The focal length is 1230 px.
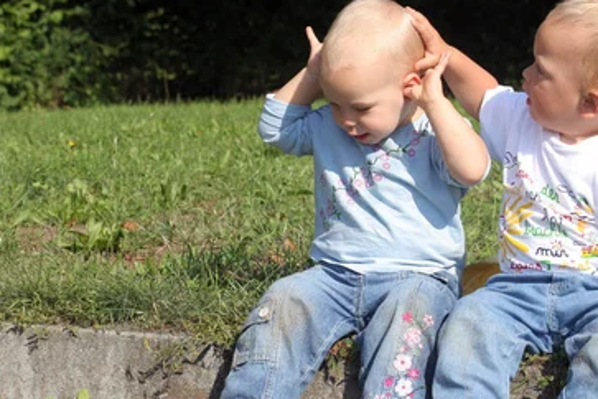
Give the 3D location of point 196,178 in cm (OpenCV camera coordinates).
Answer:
(-48, -10, 574)

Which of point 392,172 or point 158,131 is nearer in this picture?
point 392,172

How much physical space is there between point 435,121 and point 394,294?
1.67ft

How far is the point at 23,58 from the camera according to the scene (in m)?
15.1

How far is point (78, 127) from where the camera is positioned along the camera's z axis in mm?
7981

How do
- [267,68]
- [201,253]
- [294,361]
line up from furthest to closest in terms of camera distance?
[267,68]
[201,253]
[294,361]

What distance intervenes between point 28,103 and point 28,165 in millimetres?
9253

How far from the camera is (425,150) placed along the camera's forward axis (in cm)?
364

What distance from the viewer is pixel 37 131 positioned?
26.7 feet

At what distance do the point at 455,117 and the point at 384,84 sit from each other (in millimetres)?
223

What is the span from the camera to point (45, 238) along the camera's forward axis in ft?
16.1

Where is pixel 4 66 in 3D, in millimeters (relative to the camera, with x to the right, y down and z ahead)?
(-3598, -1617, 15133)

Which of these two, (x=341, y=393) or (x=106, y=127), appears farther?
(x=106, y=127)

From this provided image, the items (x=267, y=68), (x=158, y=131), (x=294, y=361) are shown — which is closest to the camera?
(x=294, y=361)

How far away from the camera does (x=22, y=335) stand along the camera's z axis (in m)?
3.84

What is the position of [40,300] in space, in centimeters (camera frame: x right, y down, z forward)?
(-82, 32, 393)

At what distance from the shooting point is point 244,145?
672 cm

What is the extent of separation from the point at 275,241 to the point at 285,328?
114cm

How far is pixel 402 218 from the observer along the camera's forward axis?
11.9 feet

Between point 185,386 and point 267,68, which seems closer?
point 185,386

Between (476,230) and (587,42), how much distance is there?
4.77 ft

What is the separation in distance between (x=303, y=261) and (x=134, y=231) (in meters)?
0.90

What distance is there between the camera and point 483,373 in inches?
129
